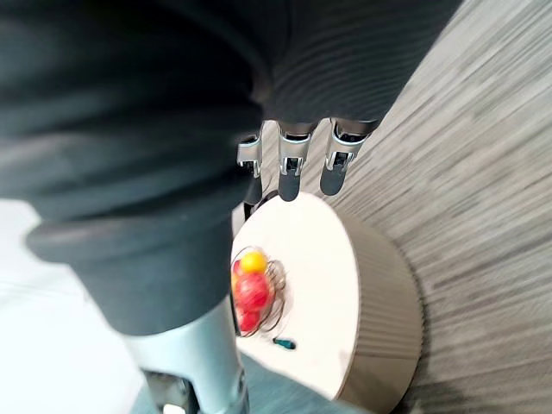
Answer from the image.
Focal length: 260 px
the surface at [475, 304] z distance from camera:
0.558 meters
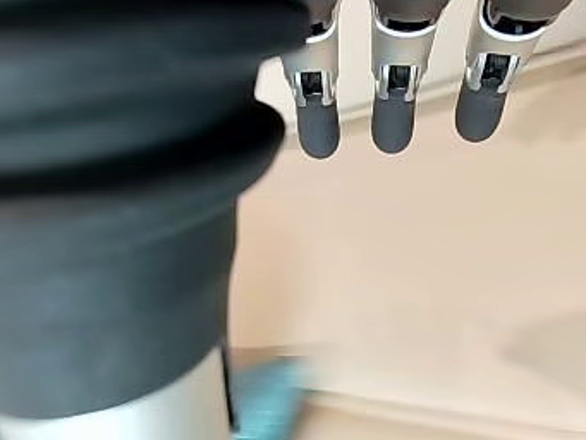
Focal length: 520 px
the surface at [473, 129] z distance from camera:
0.171 meters
